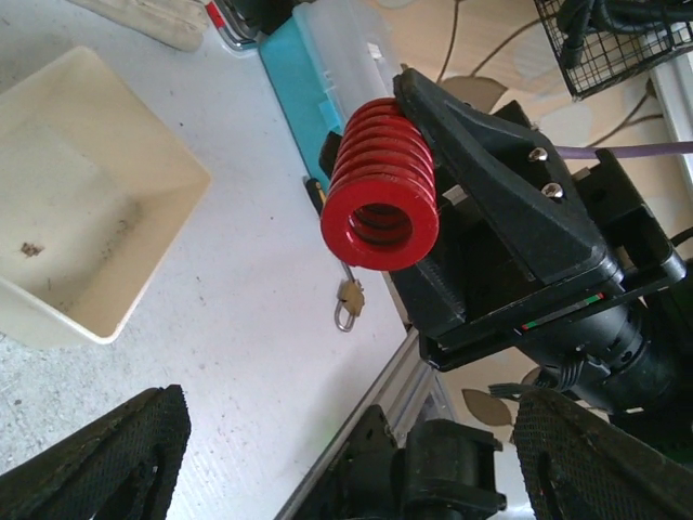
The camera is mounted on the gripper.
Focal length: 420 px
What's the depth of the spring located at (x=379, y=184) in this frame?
0.095 m.
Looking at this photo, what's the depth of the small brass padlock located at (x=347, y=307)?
0.523 m.
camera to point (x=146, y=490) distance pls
0.080 m.
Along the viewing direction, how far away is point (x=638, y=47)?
0.433 m.
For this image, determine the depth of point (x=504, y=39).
0.536 m.
